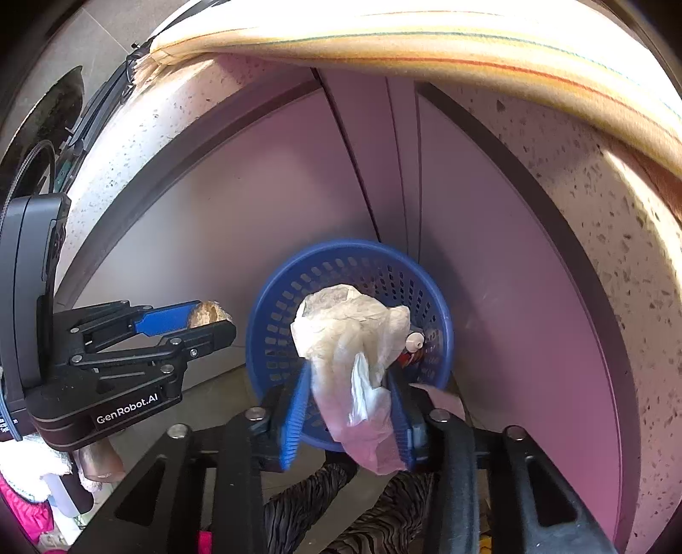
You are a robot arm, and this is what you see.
[request] Which one is more in the foreground, the blue basket located at (441, 337) or the crumpled white tissue located at (354, 337)?
[reply] the crumpled white tissue
[request] In this picture, how far from the camera is pixel (267, 297)?
[reply] around 33.0 cm
[request] Distance of pixel (333, 468) from the lens?
[reply] around 64.2 cm
[request] How far back from the lens is pixel (389, 252)?
[reply] around 29.7 cm
[request] What is the depth value of pixel (510, 257)?
[reply] around 14.1 cm
